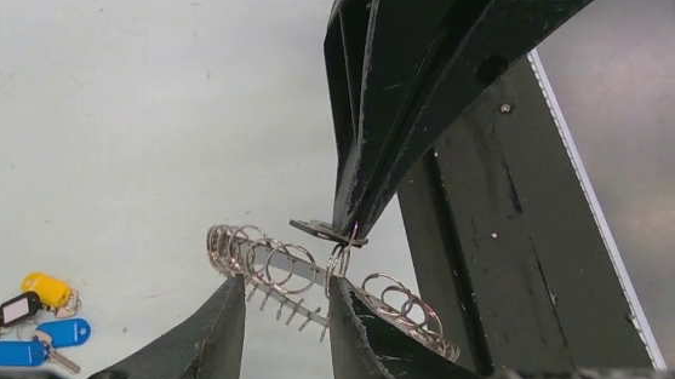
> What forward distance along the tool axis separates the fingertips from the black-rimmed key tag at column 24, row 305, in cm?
Estimated 11.8 cm.
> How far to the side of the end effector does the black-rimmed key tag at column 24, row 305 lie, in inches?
Maybe 8.8 in left.
